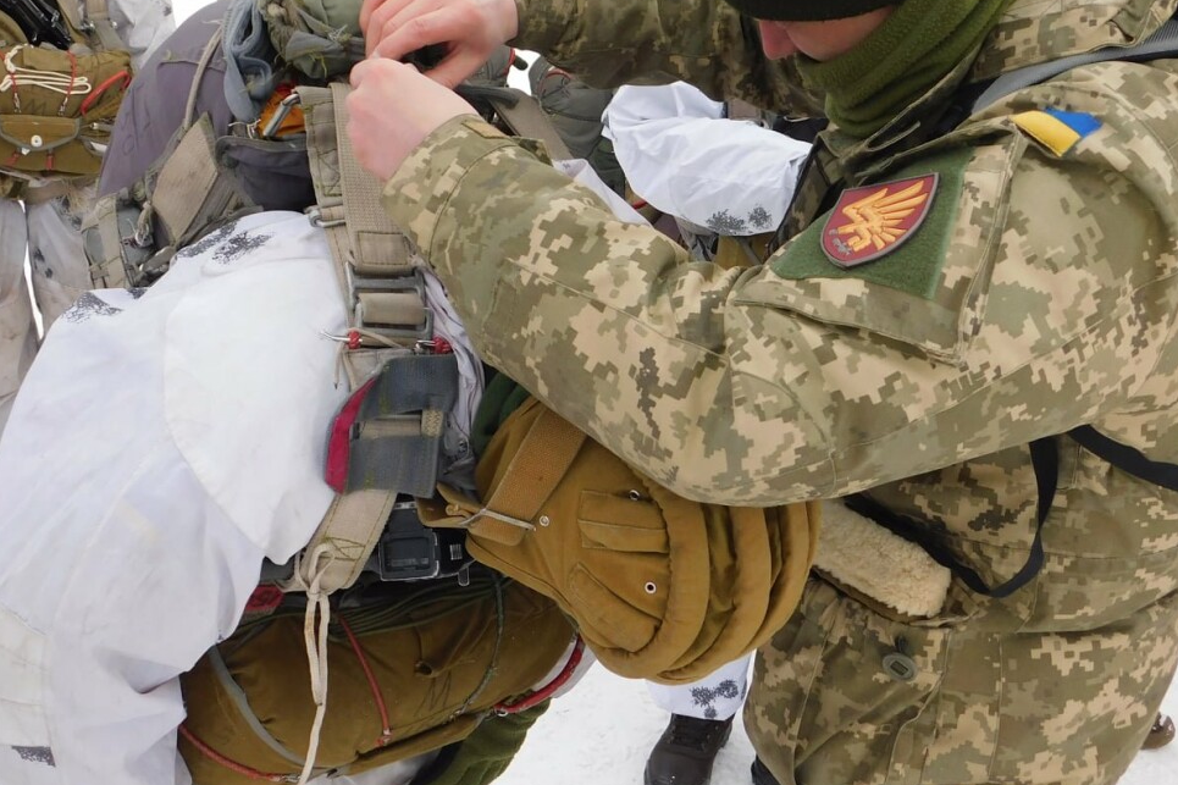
Checking: how far is the parachute canopy bag at (370,684) from my camera right now? About 4.0 feet.
what is distance between the parachute canopy bag at (370,684) and the camouflage glove at (470,763) About 1.0 feet.
